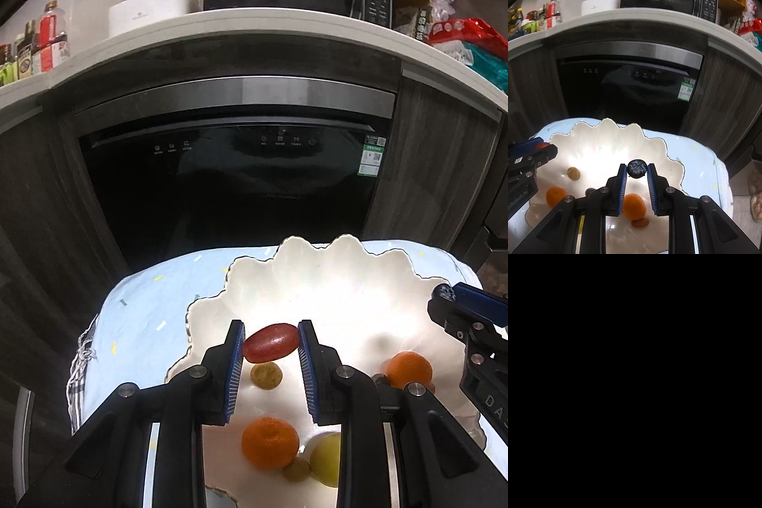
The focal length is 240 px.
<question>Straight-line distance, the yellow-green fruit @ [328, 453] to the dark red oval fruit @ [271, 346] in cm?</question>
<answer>Straight line: 10.4 centimeters.</answer>
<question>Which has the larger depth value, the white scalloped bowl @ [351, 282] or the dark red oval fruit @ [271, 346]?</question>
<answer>My answer is the white scalloped bowl.</answer>
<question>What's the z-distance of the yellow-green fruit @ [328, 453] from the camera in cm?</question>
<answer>I'd estimate 11.8 centimeters.</answer>
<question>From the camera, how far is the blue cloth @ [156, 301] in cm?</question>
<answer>Estimated at 27.3 centimeters.</answer>
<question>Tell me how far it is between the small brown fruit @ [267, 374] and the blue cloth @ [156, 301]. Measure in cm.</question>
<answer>They're about 16.3 centimeters apart.</answer>
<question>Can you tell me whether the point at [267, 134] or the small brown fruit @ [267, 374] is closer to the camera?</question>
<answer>The small brown fruit @ [267, 374] is the nearer one.</answer>
